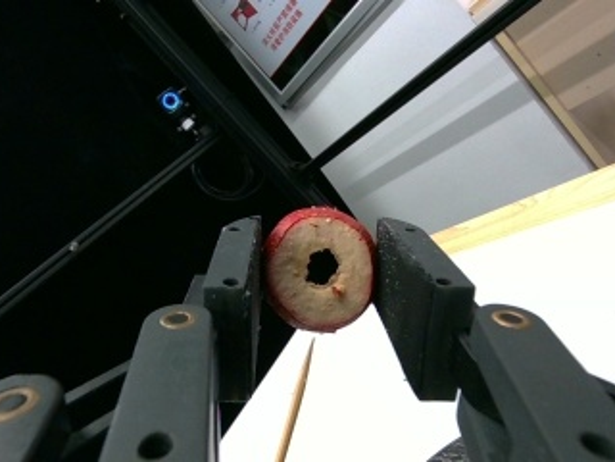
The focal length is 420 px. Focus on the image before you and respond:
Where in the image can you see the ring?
[298, 293]

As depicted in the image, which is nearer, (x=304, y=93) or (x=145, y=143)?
(x=145, y=143)

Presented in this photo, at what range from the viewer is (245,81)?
4.782 ft

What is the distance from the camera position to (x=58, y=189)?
1203 millimetres

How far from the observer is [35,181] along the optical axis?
3.846 feet

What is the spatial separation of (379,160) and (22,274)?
1275 mm

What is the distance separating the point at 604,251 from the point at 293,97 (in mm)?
1507

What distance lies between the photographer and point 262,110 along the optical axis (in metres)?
1.491

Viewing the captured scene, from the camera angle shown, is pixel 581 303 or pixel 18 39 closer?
pixel 581 303

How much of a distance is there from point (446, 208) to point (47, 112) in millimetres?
1432

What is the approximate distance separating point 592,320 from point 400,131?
139.5 cm

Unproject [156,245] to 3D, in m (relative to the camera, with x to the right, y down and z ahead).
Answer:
(-0.488, 0.047, 1.324)

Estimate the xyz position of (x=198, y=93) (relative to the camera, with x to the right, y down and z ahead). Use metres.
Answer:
(-0.377, -0.476, 1.424)

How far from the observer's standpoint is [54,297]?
1.113m

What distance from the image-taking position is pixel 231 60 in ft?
4.700

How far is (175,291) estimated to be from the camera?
1.332 meters

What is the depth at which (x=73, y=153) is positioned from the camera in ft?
4.116

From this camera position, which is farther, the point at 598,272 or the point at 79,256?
the point at 79,256
